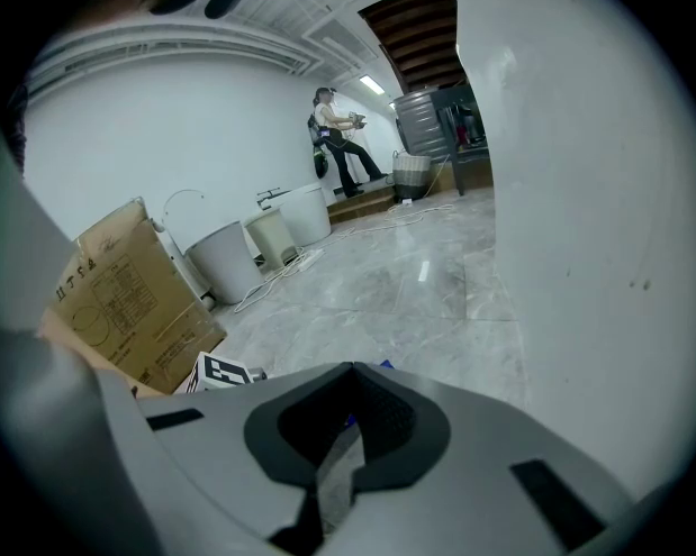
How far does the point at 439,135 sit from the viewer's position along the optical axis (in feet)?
4.39

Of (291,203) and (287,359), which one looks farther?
(291,203)

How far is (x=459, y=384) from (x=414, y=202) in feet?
5.22

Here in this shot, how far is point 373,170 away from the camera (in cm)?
207.0

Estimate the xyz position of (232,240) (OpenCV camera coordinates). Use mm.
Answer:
(-611, -197, 793)

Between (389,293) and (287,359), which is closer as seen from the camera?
(287,359)

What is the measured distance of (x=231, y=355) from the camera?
18.92 inches

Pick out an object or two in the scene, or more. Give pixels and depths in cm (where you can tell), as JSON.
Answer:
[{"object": "tub wall", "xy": [575, 217]}, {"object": "person", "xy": [332, 133], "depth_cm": 172.0}]

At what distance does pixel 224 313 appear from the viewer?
836mm

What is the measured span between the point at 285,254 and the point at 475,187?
1.84 m

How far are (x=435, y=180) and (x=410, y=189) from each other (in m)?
0.35

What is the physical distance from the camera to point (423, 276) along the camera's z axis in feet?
1.57

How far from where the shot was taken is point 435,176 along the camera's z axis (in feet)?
4.93

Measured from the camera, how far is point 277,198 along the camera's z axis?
4.091 feet

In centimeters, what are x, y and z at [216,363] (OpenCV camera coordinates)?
(-13.8, 8.9, 14.1)

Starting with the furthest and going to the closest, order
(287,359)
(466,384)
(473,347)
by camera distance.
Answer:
(287,359) → (473,347) → (466,384)

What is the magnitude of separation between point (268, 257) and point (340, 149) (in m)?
1.71

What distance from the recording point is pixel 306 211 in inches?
50.42
